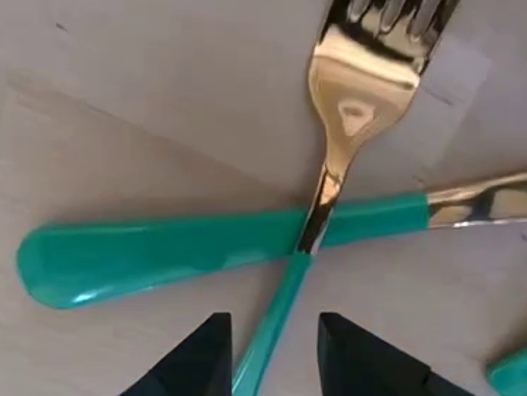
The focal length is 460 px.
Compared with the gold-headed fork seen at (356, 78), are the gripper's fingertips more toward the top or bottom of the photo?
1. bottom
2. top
1

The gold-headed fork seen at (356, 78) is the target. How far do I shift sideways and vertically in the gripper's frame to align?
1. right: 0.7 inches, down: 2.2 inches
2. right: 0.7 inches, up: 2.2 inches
2

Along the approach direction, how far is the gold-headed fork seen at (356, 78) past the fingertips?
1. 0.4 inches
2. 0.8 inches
2

